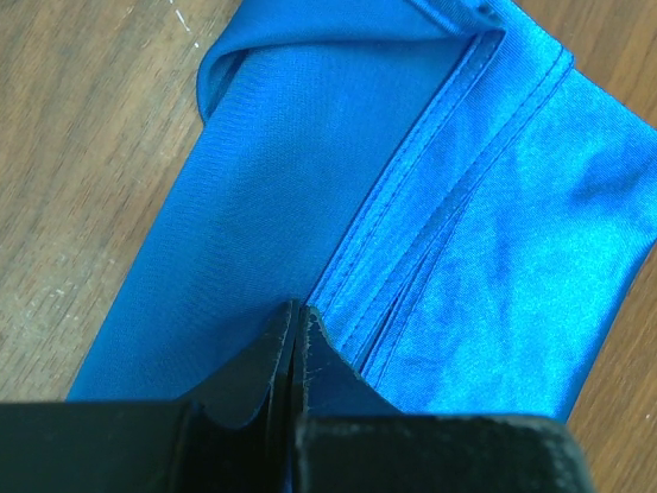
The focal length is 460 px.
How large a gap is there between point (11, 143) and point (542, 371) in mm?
197

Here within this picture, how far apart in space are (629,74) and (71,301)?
216mm

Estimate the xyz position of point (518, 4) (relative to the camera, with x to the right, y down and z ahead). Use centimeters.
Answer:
(6.8, -8.7, 16.3)

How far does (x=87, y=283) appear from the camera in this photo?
0.453 ft

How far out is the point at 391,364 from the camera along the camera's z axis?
164 mm

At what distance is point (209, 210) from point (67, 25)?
0.065m

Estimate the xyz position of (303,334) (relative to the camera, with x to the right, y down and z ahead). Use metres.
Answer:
(-0.006, 0.022, 0.115)

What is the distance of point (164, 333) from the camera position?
0.456ft

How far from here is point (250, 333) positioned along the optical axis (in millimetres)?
147

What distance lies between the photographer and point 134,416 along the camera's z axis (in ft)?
0.109

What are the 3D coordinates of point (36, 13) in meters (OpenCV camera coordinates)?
(-0.081, -0.065, 0.126)

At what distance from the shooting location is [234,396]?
0.078 metres

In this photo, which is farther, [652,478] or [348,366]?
[652,478]

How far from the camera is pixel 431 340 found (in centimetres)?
16.7

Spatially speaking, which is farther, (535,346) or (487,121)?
(535,346)

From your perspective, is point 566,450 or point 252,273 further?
point 252,273

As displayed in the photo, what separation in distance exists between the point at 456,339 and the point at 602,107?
101 mm

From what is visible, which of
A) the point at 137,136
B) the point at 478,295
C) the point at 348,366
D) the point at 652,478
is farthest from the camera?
the point at 652,478

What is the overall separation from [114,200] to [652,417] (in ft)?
0.774

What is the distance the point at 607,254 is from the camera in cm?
17.9

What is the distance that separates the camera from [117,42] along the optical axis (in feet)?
0.433

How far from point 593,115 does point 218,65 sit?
0.440ft

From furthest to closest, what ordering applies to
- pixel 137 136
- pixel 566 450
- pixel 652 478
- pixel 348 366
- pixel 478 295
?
pixel 652 478 → pixel 478 295 → pixel 137 136 → pixel 348 366 → pixel 566 450
